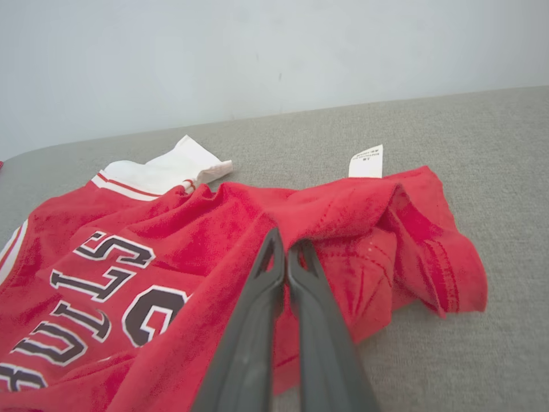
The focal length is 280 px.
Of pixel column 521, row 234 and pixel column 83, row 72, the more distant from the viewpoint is pixel column 83, row 72.
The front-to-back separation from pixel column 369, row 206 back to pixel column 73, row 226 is 13.6 cm.
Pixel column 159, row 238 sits 22.3 cm from the camera.
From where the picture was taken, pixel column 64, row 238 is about 25.4 cm away.
